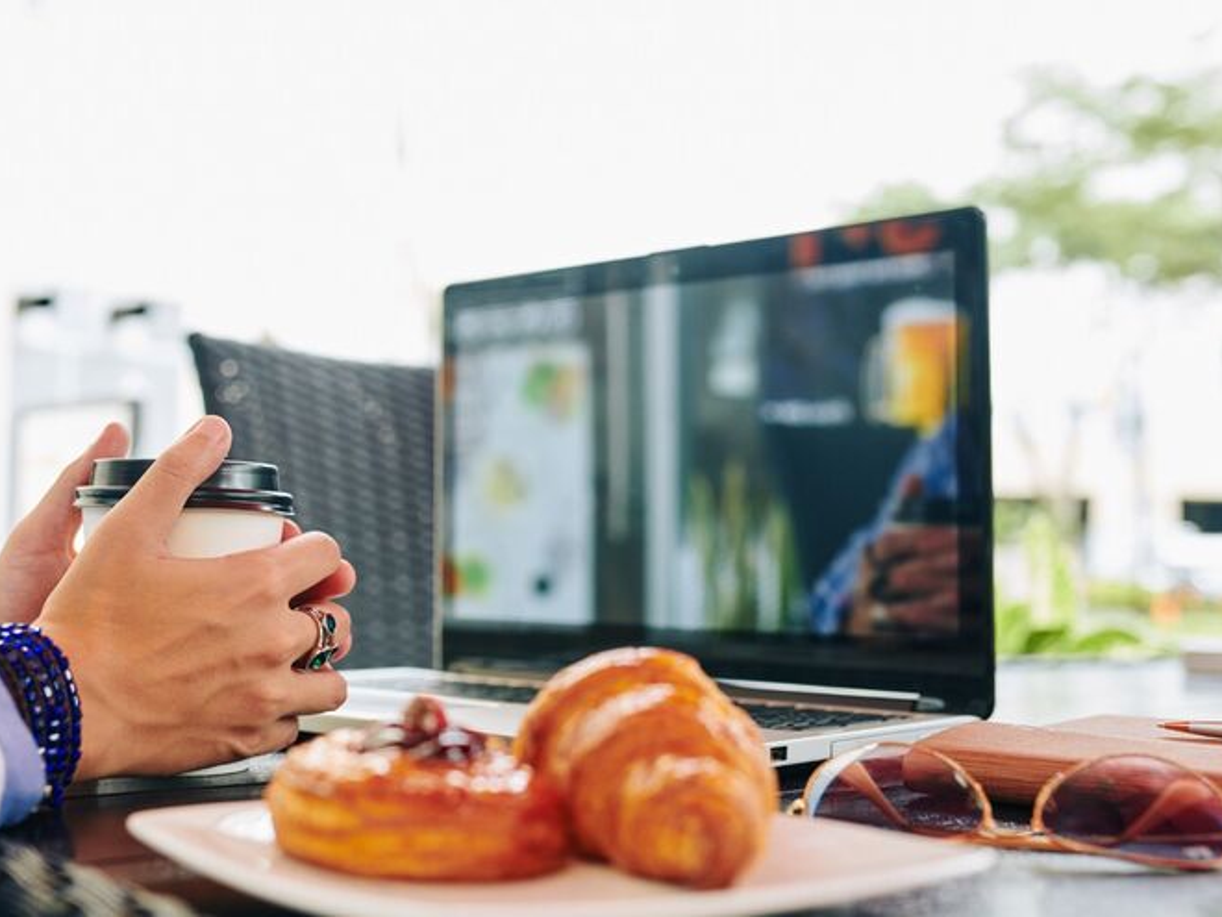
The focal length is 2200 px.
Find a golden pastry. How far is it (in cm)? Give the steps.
Position in the image: (415, 804)
Edge pixels: (267, 790), (563, 819)
Apparent size = √((563 - 267)² + (819 - 790)²) = 297 px
True size ≈ 8.5 cm
Distance from the camera = focal length × true size / apparent size = 2200 × 8.5 / 297 = 63.0 cm
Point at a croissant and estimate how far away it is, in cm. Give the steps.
Position in the image: (652, 766)
Edge pixels: (550, 680), (760, 854)
Apparent size = √((760 - 550)² + (854 - 680)²) = 273 px
True size ≈ 7.8 cm
Distance from the camera = focal length × true size / apparent size = 2200 × 7.8 / 273 = 62.9 cm
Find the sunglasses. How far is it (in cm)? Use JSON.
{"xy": [1059, 810], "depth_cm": 73.6}
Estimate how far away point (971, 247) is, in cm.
110.2
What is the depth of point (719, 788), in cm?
60.8
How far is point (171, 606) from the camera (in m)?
0.834
